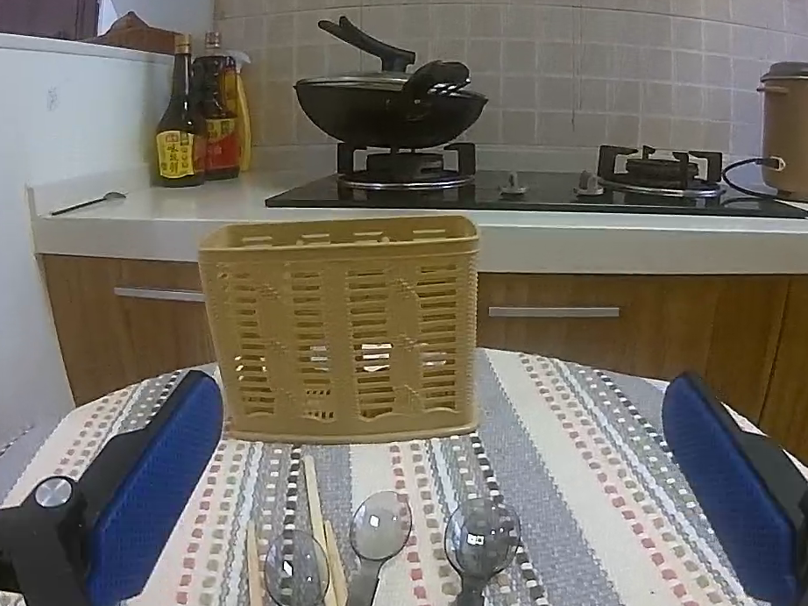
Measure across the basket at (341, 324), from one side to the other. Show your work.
Real span ≈ 16.0 cm
Edge pixels: (337, 220), (347, 441)
Apparent span = √((347 - 337)² + (441 - 220)²) = 221 px
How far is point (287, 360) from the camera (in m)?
0.338
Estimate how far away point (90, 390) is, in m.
0.654
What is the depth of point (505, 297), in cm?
57.2
